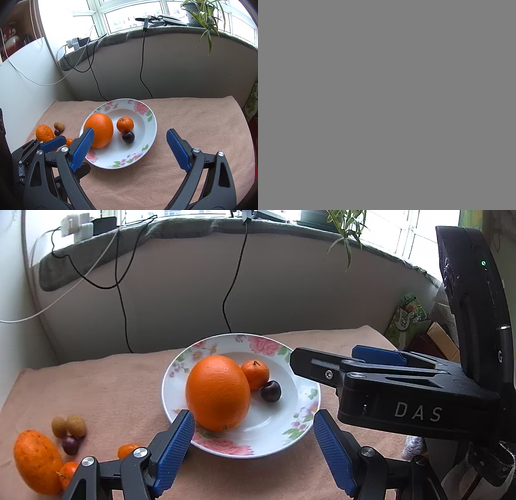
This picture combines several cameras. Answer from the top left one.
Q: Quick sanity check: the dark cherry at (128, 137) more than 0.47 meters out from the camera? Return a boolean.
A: false
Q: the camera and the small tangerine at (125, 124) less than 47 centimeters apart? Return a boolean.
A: true
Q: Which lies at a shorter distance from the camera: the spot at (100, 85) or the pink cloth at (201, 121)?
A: the pink cloth at (201, 121)
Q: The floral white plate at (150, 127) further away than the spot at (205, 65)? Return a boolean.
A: false
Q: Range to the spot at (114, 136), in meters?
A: 0.218 meters
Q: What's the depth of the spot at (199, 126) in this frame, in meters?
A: 0.177 meters
